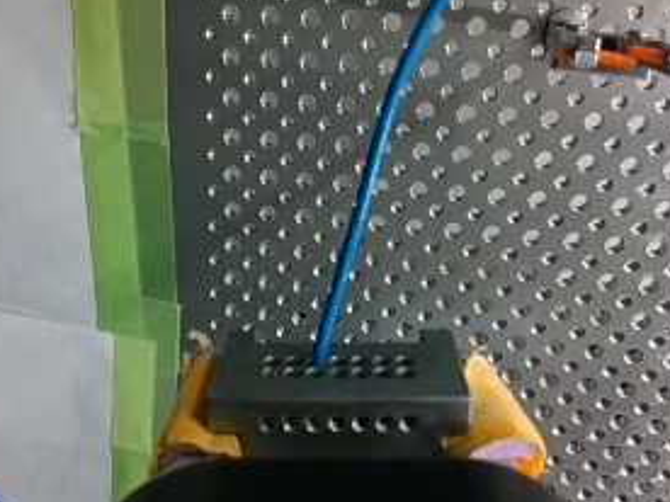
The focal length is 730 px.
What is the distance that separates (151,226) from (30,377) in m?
0.138

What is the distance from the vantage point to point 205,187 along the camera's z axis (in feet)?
1.302

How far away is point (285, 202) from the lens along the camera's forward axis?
15.48 inches

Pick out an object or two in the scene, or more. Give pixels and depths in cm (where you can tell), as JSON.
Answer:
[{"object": "blue cable", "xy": [367, 187]}, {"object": "grey connector", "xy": [341, 384]}, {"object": "orange clip", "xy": [622, 59], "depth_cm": 19.9}]

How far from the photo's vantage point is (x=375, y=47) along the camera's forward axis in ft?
1.191

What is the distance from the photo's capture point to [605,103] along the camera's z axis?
352 mm

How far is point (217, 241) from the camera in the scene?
406mm

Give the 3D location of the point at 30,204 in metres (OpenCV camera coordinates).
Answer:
(-0.174, -0.026, 0.418)

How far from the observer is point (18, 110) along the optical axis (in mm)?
400

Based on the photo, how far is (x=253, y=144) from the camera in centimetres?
38.5

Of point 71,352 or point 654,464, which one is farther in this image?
point 71,352

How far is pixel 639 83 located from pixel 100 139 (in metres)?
0.275

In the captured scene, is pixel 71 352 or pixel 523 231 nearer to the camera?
pixel 523 231

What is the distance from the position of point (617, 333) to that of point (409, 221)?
126mm

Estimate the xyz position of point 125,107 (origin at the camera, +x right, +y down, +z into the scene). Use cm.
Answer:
(-11.1, -7.6, 39.0)

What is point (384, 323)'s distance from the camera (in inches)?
15.98

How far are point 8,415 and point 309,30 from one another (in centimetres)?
31.4

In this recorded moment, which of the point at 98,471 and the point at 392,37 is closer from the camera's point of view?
the point at 392,37
